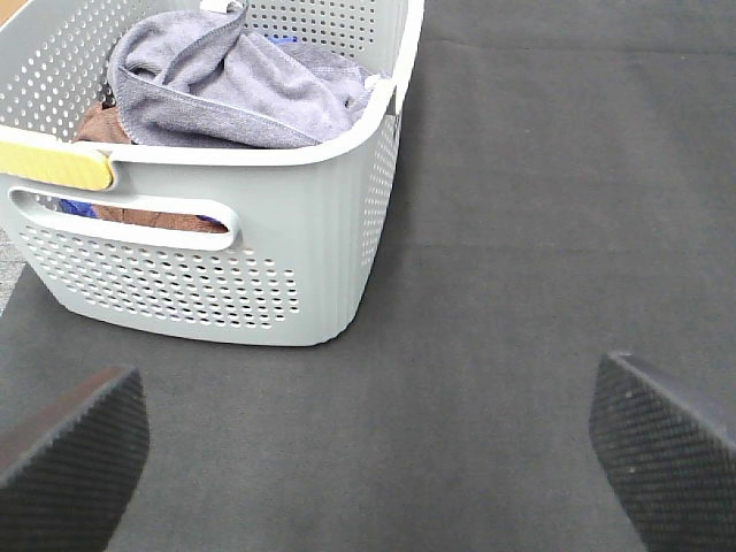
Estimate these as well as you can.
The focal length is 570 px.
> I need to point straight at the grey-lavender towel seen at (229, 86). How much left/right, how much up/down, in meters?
0.117 to the left and 0.028 up
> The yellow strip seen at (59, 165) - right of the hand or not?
no
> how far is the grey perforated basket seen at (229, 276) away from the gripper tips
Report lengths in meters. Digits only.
0.224
